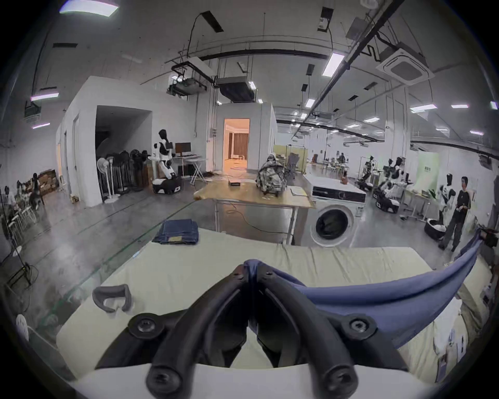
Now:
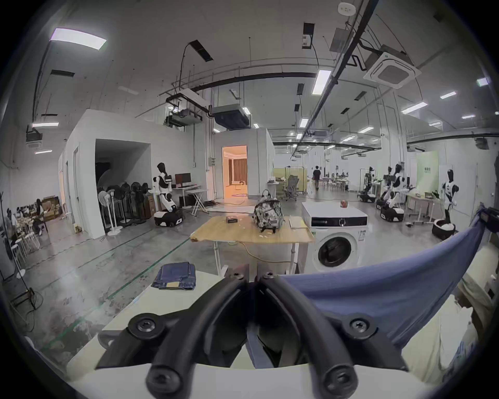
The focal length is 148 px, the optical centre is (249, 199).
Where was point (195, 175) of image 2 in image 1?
[195, 145]
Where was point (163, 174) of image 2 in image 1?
[164, 141]
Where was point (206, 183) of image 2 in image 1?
[205, 154]
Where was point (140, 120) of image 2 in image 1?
[143, 88]
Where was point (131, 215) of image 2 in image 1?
[129, 184]
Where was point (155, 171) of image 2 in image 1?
[156, 137]
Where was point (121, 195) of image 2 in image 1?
[120, 162]
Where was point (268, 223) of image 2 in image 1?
[271, 186]
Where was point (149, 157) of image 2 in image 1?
[150, 125]
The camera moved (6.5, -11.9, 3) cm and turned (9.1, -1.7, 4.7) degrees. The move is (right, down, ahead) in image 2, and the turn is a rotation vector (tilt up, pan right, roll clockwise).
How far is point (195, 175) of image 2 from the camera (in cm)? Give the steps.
Match in image 1: (195, 145)
Lens distortion: too large to triangulate
Depth ≈ 573.8 cm
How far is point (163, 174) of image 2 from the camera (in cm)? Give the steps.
Match in image 1: (164, 141)
Lens distortion: too large to triangulate
Depth ≈ 306.6 cm
